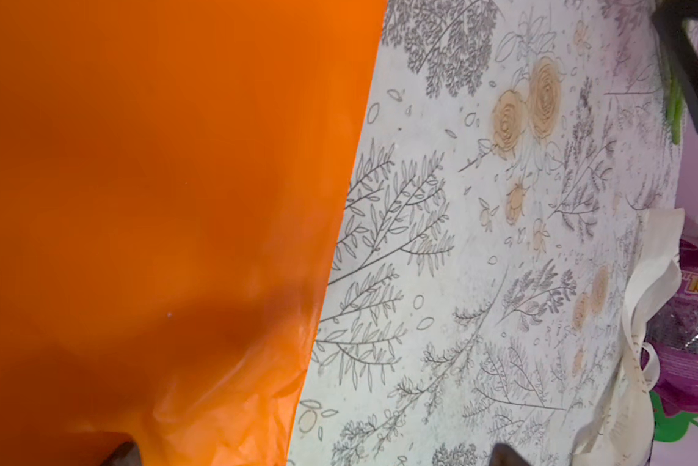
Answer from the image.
**Are the parallel jaws to the right of the cream ribbon located at x=636, y=354? Answer yes or no.**
no

**With a forward move of 400 millimetres, do the fingertips end up beyond where they'd be level with the cream ribbon located at x=636, y=354? Answer yes or no.**
yes

